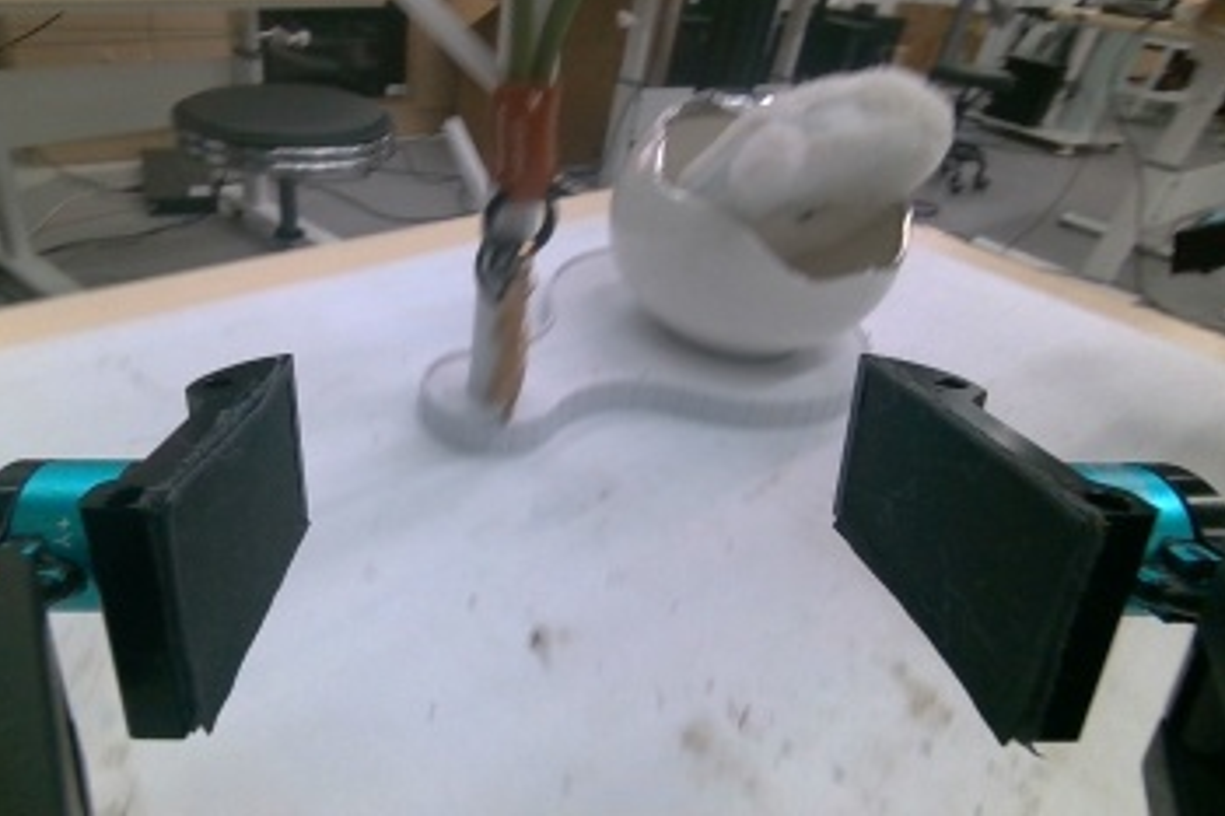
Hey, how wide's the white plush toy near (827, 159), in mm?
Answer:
89 mm
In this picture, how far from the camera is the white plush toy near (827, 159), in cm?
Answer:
28.9 cm
